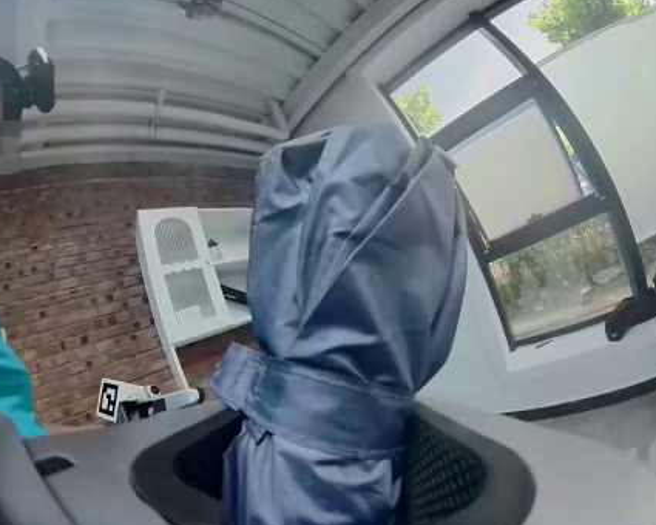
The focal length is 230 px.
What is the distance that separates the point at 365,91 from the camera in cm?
148.2

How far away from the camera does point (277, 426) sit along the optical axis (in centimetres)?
7.2

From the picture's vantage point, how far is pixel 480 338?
1.185 m

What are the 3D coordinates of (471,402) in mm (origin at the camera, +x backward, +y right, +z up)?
(-1213, 939, -886)

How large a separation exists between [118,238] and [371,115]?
1.767 m

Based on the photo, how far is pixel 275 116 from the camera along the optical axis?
68.98 inches

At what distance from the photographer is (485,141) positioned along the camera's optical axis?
134.4cm

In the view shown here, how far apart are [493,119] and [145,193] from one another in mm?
2289

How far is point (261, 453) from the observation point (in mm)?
69

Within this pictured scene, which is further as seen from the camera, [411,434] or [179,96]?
[179,96]

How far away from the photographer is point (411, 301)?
0.303 feet

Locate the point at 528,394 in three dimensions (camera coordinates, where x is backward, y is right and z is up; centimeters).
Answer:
(-98.9, 119.0, -74.6)

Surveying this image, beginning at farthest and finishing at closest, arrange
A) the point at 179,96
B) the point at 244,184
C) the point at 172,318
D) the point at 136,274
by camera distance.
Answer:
the point at 244,184 > the point at 179,96 > the point at 136,274 > the point at 172,318

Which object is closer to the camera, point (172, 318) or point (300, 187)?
point (300, 187)

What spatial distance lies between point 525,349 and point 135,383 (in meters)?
2.260

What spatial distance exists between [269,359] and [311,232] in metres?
0.052

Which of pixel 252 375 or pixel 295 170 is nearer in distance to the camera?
pixel 252 375

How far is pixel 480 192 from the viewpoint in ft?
4.665

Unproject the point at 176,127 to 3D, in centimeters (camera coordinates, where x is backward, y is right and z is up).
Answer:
(-126.2, -96.6, 89.4)

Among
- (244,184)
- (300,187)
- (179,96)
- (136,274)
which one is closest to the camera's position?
(300,187)

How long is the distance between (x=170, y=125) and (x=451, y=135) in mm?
1831

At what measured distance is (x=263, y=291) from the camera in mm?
96

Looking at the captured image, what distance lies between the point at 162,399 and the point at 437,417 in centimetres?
37.1
